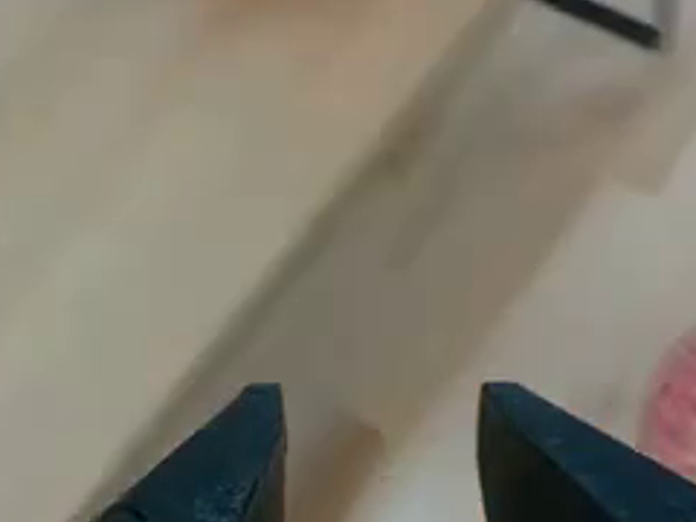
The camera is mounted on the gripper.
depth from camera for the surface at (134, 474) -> 256 millimeters
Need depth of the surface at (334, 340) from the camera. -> 417 millimeters
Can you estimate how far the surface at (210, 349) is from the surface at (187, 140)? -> 69 millimeters
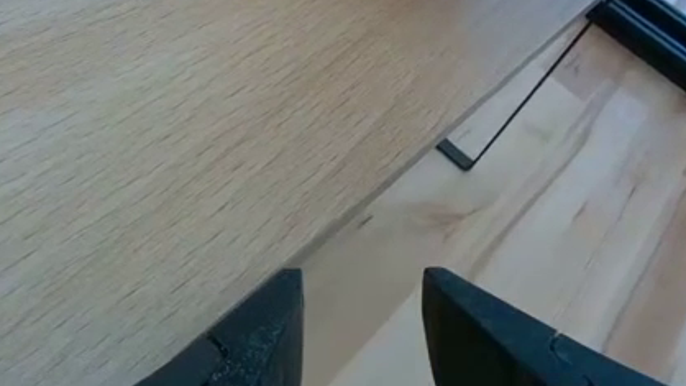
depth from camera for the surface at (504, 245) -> 296 millimeters
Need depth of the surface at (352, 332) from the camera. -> 247 millimeters
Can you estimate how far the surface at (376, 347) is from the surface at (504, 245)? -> 98 millimeters
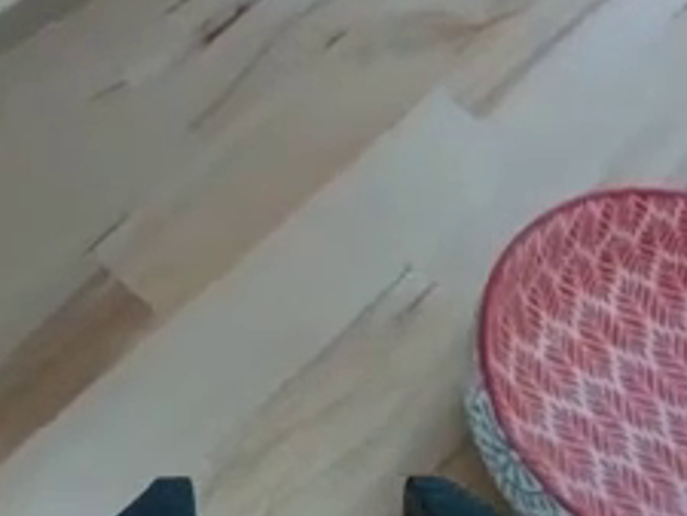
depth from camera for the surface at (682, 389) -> 351 millimeters
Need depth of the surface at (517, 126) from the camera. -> 411 millimeters
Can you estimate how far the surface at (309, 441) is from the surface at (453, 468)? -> 48 millimeters
